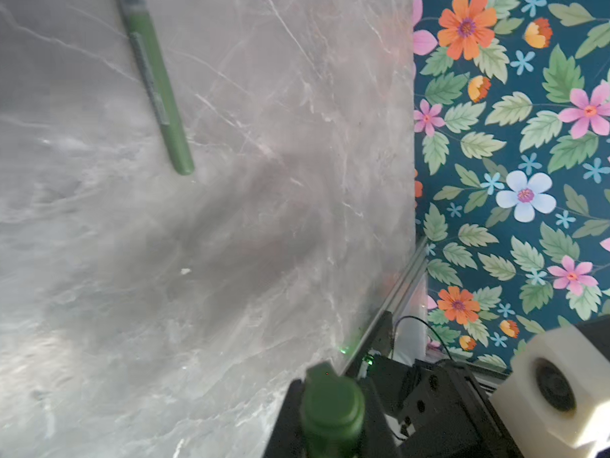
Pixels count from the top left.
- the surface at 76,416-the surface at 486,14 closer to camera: surface at 76,416
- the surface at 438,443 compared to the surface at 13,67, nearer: surface at 13,67
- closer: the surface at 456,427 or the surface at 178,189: surface at 456,427
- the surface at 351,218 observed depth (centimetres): 40
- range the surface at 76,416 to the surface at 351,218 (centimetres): 29
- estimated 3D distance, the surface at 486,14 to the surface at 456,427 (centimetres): 54
